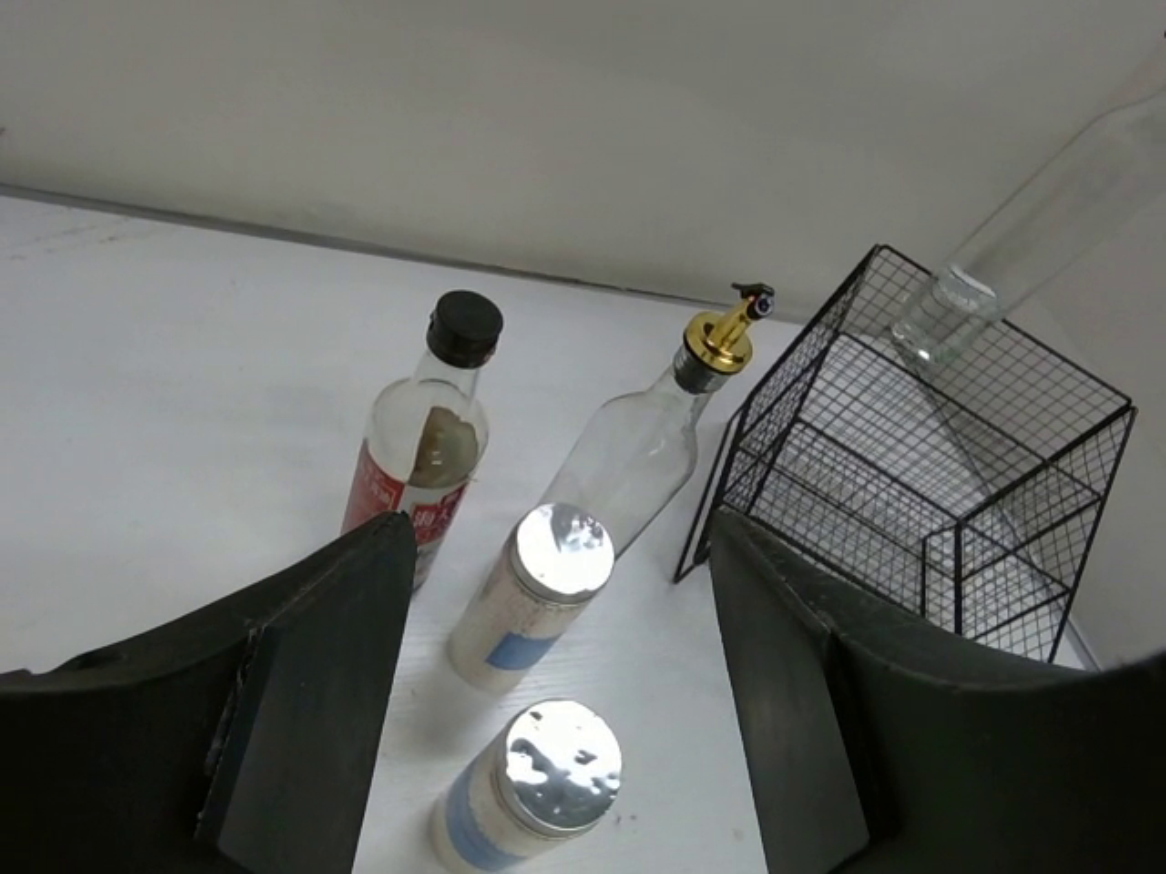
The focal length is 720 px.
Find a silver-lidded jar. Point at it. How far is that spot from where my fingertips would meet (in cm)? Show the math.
Where the fingertips would meet: pixel (560, 525), depth ≈ 14.9 cm
Silver-lidded jar: pixel (540, 787), depth ≈ 31.0 cm
Forward = object depth − fingertip depth = 31.0 − 14.9 = 16.1 cm
Right of the fingertips ≈ -1.5 cm
Down from the fingertips ≈ 13.2 cm
Distance = √(forward² + right² + down²) = √(16.1² + (-1.5)² + 13.2²) = 20.9 cm
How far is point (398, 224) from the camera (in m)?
0.691
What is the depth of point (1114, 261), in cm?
81.5
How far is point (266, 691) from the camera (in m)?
0.078
